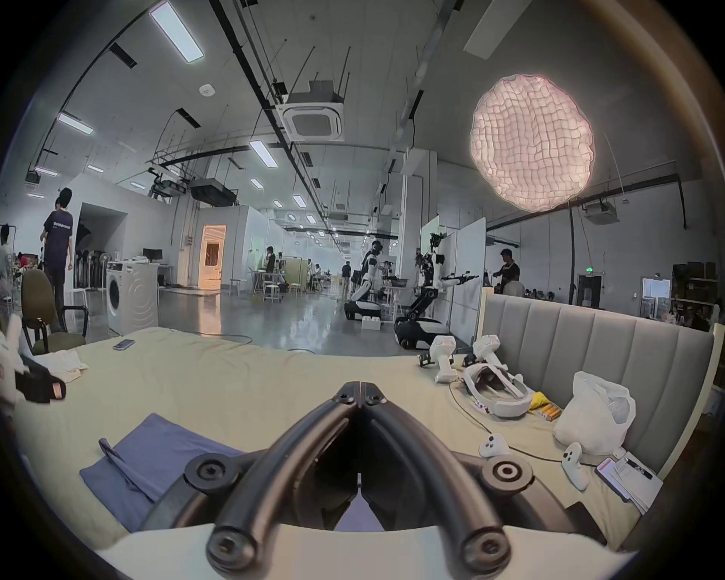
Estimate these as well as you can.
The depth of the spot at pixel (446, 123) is 397.5 centimetres.
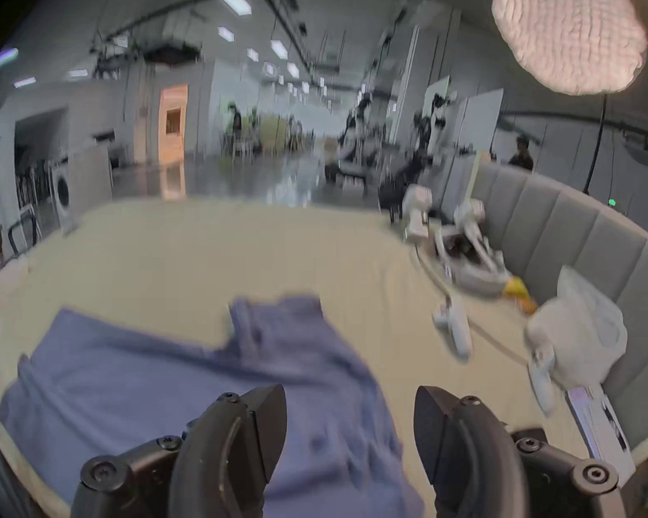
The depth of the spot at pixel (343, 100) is 564.1 centimetres.
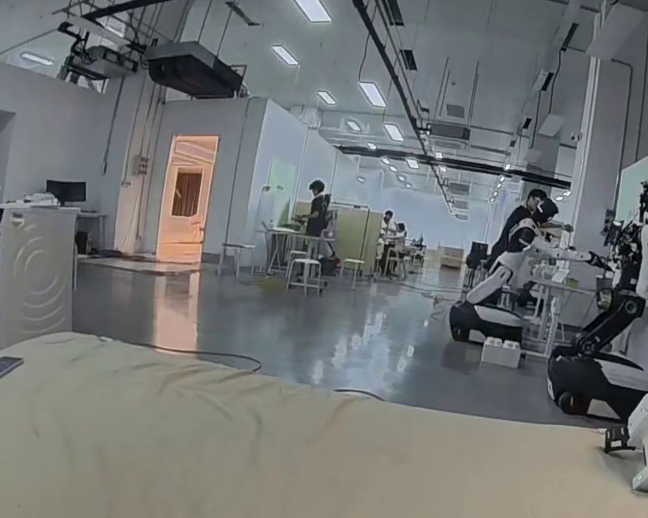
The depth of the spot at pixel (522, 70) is 640.0 centimetres.
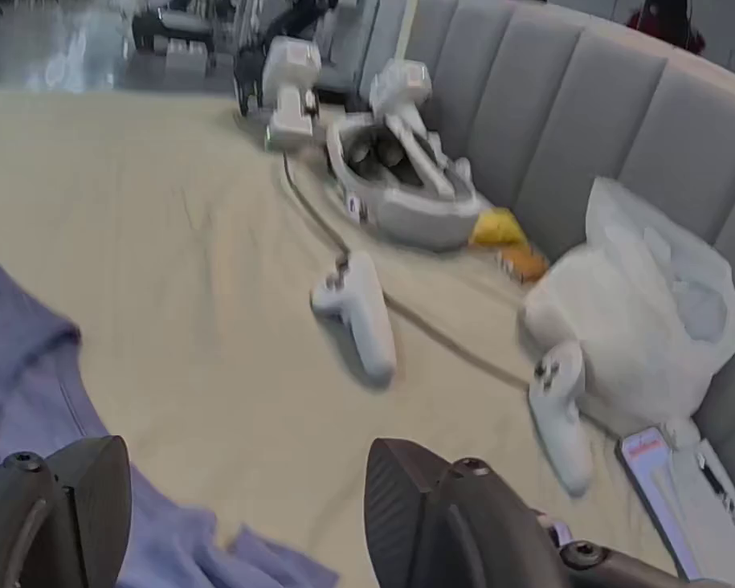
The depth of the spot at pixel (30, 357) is 27.0 centimetres.
